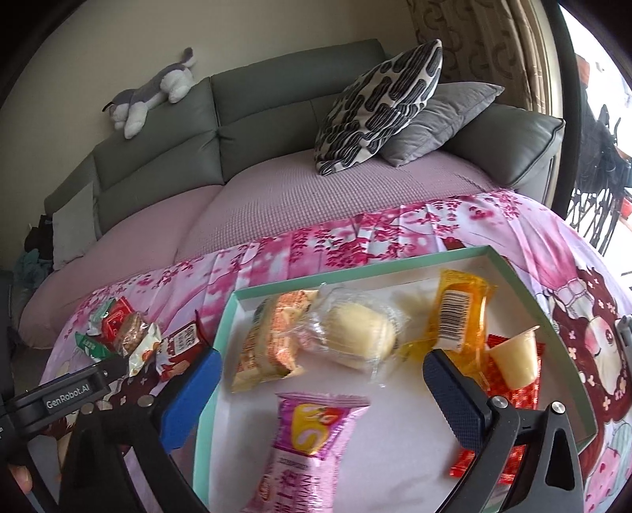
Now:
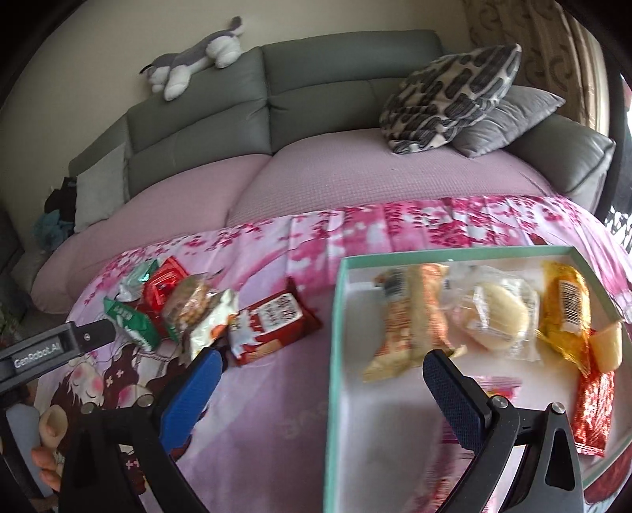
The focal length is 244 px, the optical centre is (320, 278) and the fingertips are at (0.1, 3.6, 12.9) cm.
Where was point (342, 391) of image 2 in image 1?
[221, 400]
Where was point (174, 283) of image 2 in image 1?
[122, 319]
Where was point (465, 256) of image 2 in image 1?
[345, 277]
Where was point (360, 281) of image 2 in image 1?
[250, 309]
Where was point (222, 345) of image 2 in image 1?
[149, 365]
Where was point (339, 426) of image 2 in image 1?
[216, 428]
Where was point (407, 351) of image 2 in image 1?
[257, 369]
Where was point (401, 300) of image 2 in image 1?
[255, 327]
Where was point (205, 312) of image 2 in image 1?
[139, 342]
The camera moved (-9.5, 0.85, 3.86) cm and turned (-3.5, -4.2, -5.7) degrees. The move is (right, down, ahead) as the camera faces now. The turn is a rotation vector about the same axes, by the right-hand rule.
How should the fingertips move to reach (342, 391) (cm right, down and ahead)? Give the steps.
In image 1: (221, 400)
Lens distortion: too large to triangulate
Estimated depth ≈ 15.1 cm
Right of the camera ≈ 1.5 cm
Down from the camera ≈ 7.6 cm
Offset = (right, down, depth) - fingertips = (1.5, 7.6, 15.1) - (0.1, 3.6, 12.9) = (1.4, 4.0, 2.2) cm
Between the fingers? no
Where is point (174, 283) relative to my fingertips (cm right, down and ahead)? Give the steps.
In image 1: (122, 319)
Lens distortion: too large to triangulate
Estimated depth ≈ 22.1 cm
Right of the camera ≈ -15.2 cm
Down from the camera ≈ 0.5 cm
Offset = (right, down, depth) - fingertips = (-15.2, 0.5, 22.1) - (0.1, 3.6, 12.9) = (-15.3, -3.1, 9.2) cm
Between the fingers? no
